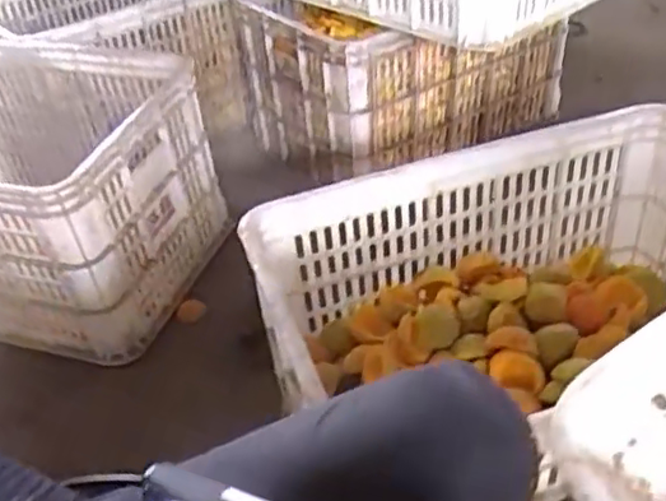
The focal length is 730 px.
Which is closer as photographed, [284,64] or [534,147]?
[534,147]

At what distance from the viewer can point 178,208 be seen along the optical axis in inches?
42.36

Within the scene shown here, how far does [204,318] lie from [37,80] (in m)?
0.457

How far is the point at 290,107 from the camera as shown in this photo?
1279 millimetres

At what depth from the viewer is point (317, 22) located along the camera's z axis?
1.292m

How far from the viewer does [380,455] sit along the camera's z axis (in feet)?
1.292

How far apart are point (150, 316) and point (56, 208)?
0.927ft

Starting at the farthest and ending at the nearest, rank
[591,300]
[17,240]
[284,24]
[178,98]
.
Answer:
[284,24]
[178,98]
[17,240]
[591,300]

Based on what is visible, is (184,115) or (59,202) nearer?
(59,202)

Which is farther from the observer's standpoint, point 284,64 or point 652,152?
point 284,64

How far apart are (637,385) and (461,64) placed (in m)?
0.901

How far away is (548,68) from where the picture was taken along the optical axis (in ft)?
4.568

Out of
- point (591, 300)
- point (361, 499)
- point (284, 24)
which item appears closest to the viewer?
point (361, 499)

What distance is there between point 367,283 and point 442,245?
0.328 feet

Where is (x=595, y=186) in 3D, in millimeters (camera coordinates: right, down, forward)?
(314, -75, 882)

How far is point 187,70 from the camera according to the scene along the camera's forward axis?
1.003 metres

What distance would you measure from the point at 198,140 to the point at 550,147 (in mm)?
502

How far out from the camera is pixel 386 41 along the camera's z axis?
1.092m

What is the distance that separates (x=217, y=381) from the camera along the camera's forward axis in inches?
42.34

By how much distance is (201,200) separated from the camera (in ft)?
3.706

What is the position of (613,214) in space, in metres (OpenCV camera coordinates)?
(0.356, -0.044, 0.933)

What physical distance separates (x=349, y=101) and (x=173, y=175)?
28.4 cm

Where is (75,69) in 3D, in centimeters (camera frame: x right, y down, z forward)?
(-38.7, -27.0, 112.4)
